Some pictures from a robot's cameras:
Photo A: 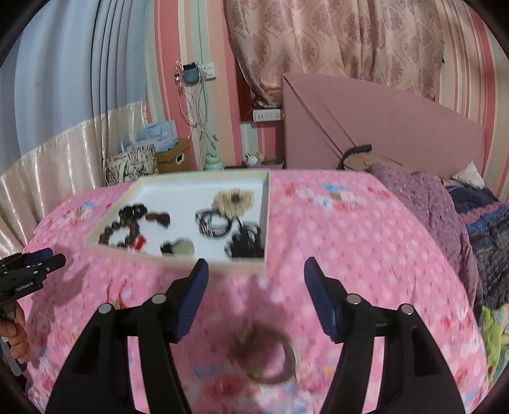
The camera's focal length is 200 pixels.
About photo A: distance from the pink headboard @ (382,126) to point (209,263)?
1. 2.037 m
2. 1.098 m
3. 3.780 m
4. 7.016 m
2
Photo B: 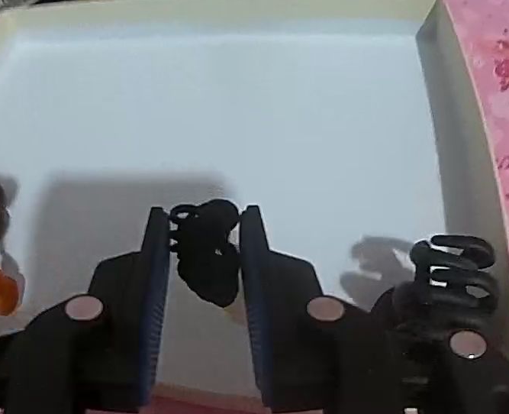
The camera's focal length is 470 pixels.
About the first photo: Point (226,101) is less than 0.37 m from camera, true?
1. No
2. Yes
1
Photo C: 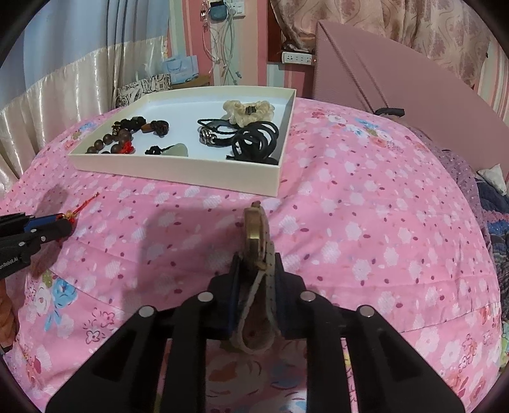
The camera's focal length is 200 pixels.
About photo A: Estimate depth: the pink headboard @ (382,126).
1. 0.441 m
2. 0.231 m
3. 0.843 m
3
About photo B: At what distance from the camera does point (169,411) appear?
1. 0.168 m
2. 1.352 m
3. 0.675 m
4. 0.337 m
1
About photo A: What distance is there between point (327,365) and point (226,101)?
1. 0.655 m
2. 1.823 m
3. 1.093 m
3
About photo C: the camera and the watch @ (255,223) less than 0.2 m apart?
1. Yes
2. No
1
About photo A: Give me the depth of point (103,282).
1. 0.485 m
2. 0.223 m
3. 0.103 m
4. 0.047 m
2
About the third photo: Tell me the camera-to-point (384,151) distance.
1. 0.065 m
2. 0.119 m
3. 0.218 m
3
